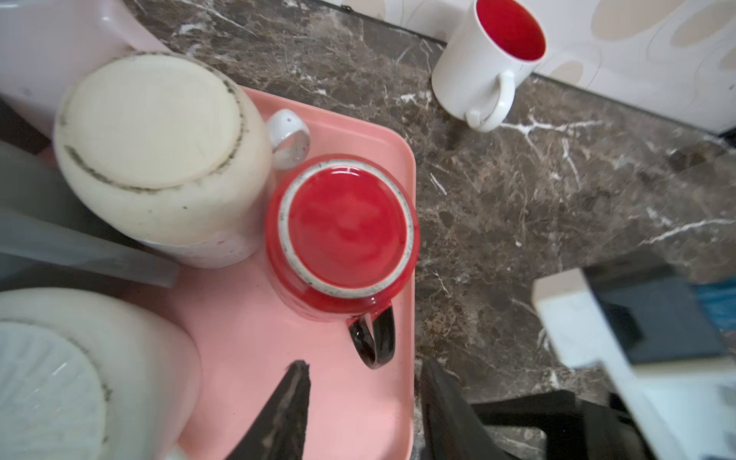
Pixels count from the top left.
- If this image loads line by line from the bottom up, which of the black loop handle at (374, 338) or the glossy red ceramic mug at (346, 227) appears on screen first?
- The black loop handle.
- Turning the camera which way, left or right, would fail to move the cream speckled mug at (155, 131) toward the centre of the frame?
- Right.
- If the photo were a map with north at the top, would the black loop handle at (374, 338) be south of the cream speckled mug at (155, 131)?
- Yes.
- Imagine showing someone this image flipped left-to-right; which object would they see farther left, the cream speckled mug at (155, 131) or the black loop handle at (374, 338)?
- The black loop handle.
